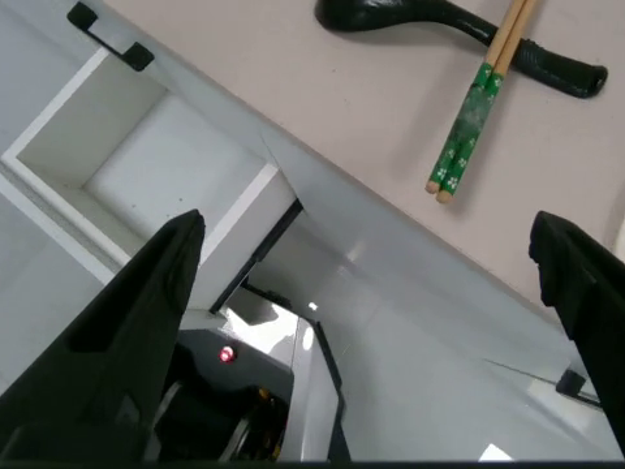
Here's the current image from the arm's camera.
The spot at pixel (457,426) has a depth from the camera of 92.5 centimeters.
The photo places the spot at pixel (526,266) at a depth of 21.8 centimeters.
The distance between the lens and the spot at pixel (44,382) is 7.1 centimeters.
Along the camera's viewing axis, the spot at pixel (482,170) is 23.1 centimeters out.
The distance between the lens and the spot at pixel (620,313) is 7.9 centimeters.
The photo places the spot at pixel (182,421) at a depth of 80.2 centimeters.
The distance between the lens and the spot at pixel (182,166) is 70.5 centimeters.
